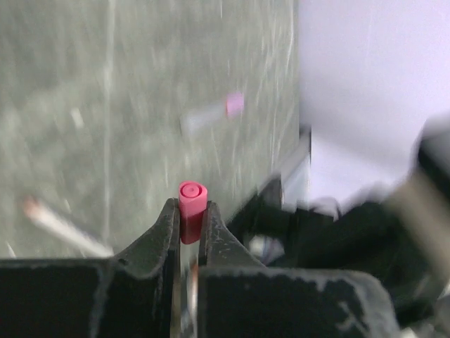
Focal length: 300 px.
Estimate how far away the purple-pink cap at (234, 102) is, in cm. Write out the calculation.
Physical size ≈ 3.0 cm
Edges: (234, 93), (234, 115)
Size in pixels = 115 - 93 = 22 px
Distance = focal length × physical size / size in pixels = 300 × 3.0 / 22 = 40.9 cm
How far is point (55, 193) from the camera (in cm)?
22.7
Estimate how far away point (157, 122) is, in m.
0.302
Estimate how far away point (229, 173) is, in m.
0.439
